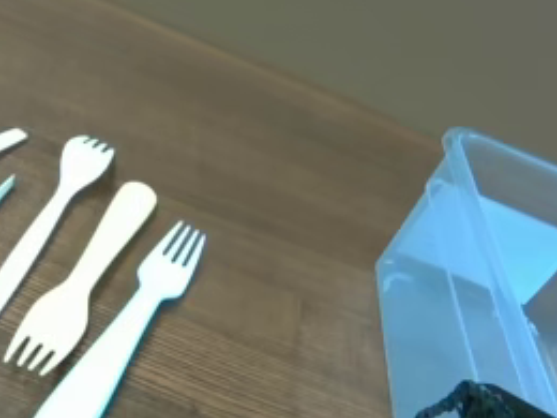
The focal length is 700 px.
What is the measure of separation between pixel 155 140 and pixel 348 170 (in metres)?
0.160

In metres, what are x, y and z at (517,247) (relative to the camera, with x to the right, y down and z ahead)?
(0.139, 0.022, 0.457)

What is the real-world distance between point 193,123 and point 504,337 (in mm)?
280

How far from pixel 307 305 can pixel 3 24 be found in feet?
0.989

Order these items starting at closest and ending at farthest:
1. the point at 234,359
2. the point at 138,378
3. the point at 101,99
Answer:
1. the point at 138,378
2. the point at 234,359
3. the point at 101,99

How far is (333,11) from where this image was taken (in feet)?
1.978

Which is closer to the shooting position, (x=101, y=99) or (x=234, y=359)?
(x=234, y=359)

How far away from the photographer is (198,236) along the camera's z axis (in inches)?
15.76

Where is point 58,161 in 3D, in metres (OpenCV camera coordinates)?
(-0.129, -0.027, 0.395)

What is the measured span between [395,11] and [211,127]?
0.662ft

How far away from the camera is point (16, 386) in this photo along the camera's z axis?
273 mm

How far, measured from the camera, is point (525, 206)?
44.2 cm

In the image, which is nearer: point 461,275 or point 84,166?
point 461,275

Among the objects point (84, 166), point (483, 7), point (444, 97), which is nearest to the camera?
point (84, 166)

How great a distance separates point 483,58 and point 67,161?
0.385 meters

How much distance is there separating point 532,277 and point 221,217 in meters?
0.196

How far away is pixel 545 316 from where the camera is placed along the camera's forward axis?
19.09 inches

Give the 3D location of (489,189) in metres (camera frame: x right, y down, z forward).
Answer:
(0.118, -0.012, 0.435)

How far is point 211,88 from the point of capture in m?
0.555

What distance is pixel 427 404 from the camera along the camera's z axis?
1.130 feet

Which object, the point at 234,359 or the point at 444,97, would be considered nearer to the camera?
the point at 234,359

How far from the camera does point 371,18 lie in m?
0.606

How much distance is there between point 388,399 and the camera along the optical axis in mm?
376
